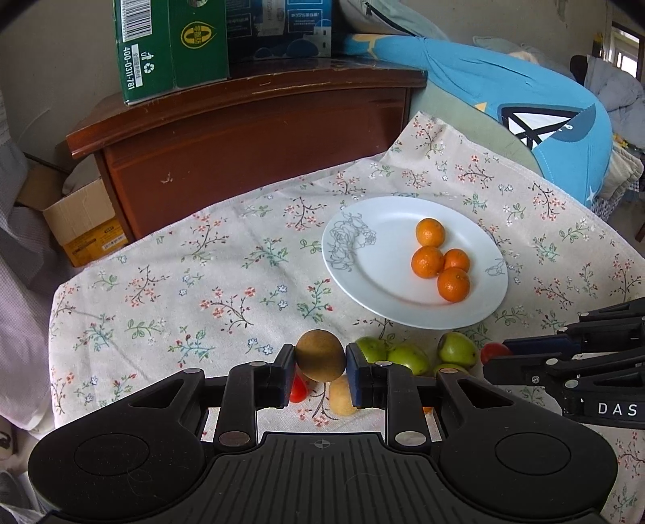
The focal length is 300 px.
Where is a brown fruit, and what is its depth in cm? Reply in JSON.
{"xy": [319, 350], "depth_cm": 14.2}
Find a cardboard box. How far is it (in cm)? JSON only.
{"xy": [171, 44], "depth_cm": 19.8}
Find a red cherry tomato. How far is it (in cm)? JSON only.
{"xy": [491, 350], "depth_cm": 17.0}
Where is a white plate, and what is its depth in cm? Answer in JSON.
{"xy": [370, 244], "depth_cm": 32.5}
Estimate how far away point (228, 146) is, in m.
0.32
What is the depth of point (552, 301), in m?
0.27
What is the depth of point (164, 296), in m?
0.27
